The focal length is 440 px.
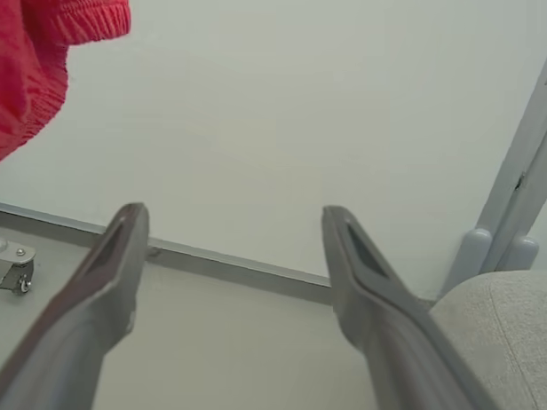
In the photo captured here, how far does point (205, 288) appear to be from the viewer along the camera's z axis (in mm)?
833

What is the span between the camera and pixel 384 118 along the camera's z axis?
0.675 m

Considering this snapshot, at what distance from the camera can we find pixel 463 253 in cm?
72.6

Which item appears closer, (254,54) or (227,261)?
(254,54)

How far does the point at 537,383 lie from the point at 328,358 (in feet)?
1.349

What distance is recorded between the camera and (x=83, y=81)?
2.324 ft

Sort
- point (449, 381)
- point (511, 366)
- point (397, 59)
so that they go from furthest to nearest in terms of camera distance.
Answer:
point (397, 59)
point (511, 366)
point (449, 381)

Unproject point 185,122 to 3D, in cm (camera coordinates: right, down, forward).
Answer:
(-14.6, -13.5, 71.9)

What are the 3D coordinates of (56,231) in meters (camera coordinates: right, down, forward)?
(-0.454, 0.055, 0.876)

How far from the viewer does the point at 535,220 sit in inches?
27.35

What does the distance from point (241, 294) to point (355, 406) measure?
291 millimetres

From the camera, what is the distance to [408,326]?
0.081 metres

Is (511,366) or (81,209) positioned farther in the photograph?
(81,209)

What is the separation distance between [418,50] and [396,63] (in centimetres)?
3.2

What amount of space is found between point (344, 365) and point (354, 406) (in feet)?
0.255

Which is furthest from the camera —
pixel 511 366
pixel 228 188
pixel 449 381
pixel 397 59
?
pixel 228 188

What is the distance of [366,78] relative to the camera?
2.150 feet

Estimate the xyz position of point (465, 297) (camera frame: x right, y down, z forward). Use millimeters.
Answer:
(190, 93, 461)

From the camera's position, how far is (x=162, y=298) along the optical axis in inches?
31.11

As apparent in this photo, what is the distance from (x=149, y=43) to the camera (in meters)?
0.671

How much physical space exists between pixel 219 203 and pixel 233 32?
282 millimetres

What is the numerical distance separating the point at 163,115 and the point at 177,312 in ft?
1.123

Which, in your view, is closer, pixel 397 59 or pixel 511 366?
pixel 511 366
